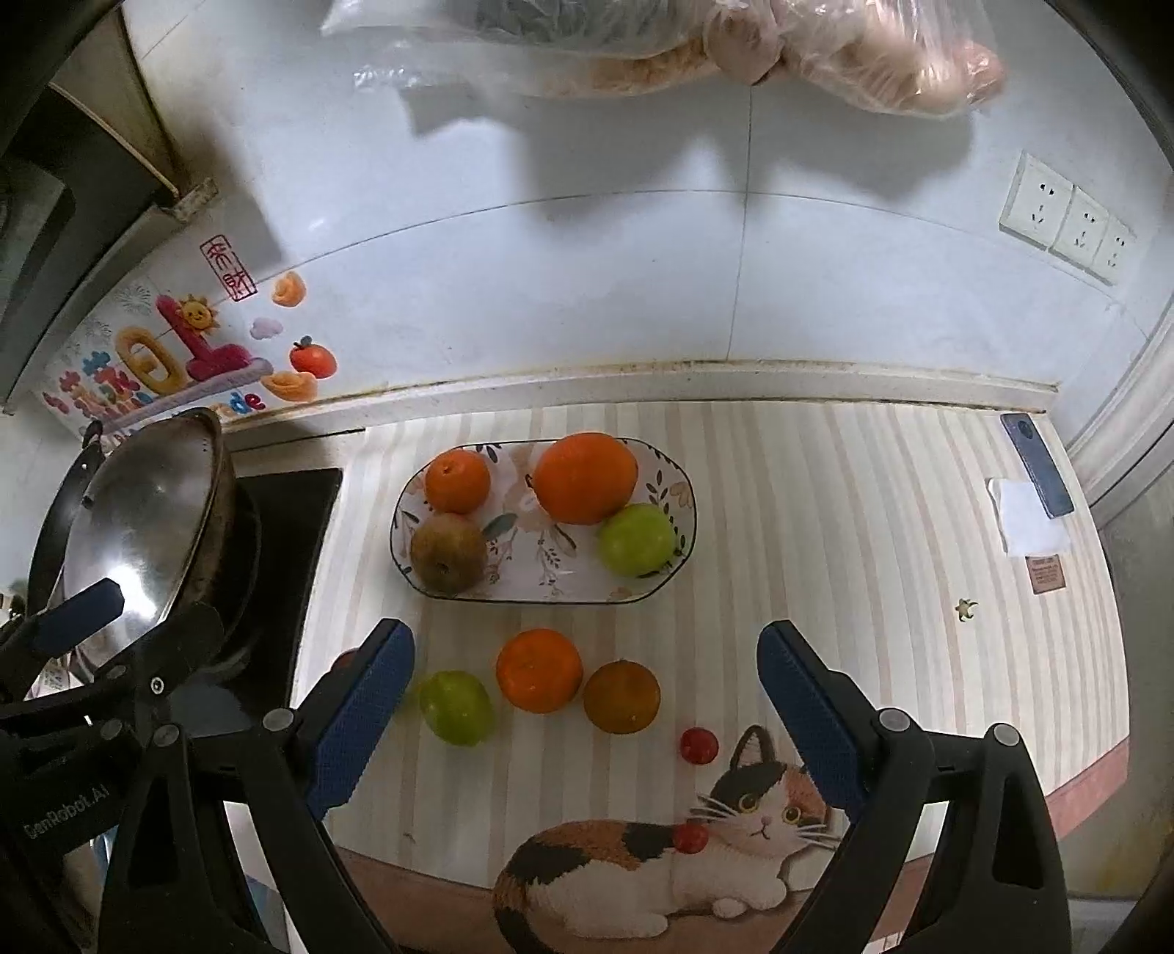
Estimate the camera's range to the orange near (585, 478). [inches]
13.7
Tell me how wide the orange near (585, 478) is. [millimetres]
84
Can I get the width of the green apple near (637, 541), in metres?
0.060
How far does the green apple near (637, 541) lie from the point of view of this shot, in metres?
0.337
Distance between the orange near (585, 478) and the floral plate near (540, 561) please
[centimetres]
9.0
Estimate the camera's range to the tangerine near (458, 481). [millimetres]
387
